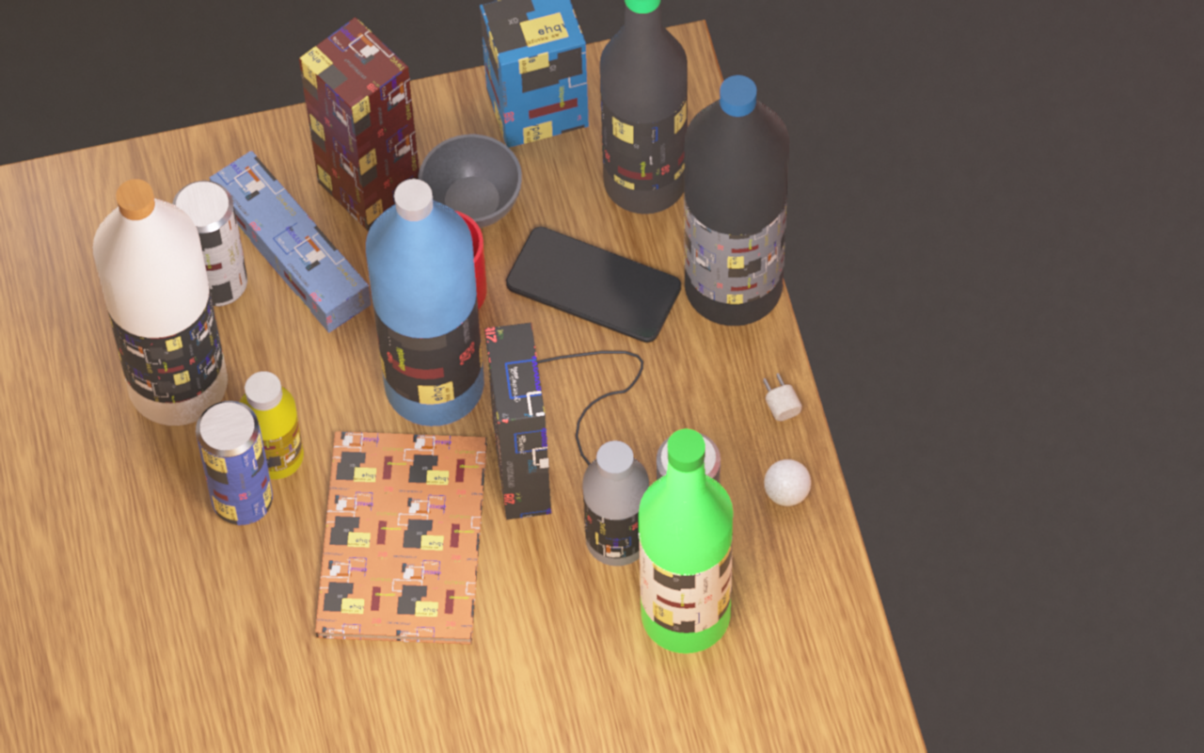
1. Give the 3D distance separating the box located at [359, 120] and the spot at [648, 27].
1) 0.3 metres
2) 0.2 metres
1)
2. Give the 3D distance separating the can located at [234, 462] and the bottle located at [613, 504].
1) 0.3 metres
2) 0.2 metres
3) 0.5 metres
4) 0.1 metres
1)
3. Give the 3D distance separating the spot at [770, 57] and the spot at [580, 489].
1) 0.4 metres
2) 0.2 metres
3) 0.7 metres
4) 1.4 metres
4)
